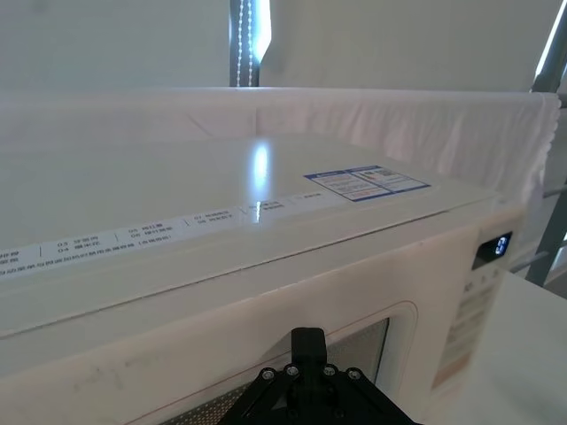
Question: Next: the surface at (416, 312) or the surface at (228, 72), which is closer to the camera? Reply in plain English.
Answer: the surface at (416, 312)

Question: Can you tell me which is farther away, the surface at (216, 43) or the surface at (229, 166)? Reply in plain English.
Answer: the surface at (216, 43)

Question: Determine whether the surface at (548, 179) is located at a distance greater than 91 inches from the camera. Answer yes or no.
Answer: no

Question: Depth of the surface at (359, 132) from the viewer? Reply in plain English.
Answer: Looks like 24.7 inches.

